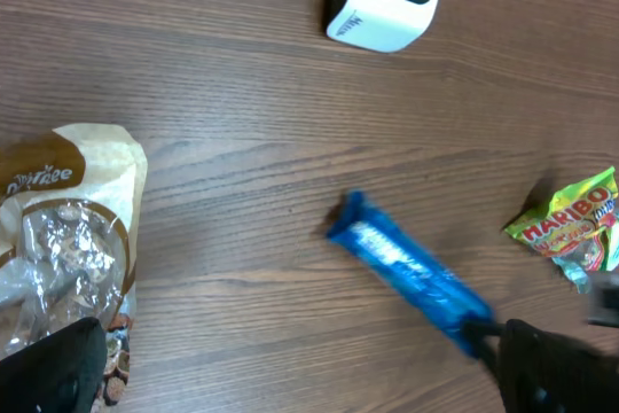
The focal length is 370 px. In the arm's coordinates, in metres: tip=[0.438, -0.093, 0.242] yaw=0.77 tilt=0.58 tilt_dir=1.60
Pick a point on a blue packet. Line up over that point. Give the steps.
Blue packet: at (365, 231)
Where the gripper would land: (178, 234)
Error right in the picture ~ 0.163 m
Error up in the picture ~ 0.003 m
Picture right, in the arm's axes = (cos(yaw), sin(yaw)) = (cos(0.77), sin(0.77)) = (0.718, 0.696)
Picture up, in the arm's axes = (-sin(yaw), cos(yaw)) = (-0.696, 0.718)
Move = error right * picture right + error up * picture up = 0.163 * (0.718, 0.696) + 0.003 * (-0.696, 0.718) = (0.115, 0.116) m
New position = tip + move = (0.438, -0.093) + (0.115, 0.116) = (0.553, 0.023) m
Length of the move = sqrt(0.115**2 + 0.116**2) = 0.163 m
Lined up before the move (within 0.02 m)? 0.163 >= 0.02, so no
